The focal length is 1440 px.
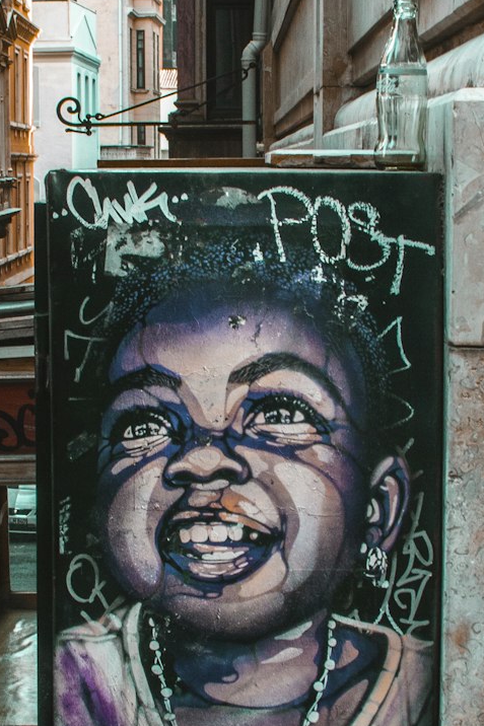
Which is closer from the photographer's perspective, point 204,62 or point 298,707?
point 298,707

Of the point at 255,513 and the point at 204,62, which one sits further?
the point at 204,62

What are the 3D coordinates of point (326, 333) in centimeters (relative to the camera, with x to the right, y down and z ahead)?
(20, -7, 344)

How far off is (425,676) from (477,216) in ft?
3.62

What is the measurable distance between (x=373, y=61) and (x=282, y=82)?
7.96m

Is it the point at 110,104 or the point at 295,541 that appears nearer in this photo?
the point at 295,541

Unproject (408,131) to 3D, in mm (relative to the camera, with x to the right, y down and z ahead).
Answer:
(419, -585, 3657)

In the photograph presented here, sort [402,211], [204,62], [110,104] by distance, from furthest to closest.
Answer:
[110,104] > [204,62] > [402,211]

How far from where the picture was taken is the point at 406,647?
3.47 metres

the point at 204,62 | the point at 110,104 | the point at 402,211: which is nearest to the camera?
the point at 402,211

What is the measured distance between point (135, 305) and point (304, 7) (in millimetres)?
6953

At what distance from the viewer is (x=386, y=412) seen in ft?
11.3

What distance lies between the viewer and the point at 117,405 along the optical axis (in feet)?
11.4

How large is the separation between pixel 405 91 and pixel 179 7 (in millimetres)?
18230

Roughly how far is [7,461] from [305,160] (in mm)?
1464

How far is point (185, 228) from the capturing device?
3439 mm

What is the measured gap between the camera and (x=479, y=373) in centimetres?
328

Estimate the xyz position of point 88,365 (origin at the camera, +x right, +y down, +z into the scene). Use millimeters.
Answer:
(-369, 6, 3462)

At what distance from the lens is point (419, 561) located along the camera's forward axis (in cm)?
344

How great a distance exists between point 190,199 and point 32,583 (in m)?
9.61

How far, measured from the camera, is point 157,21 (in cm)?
7272

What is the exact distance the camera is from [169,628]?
11.4 ft

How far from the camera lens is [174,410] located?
346 cm
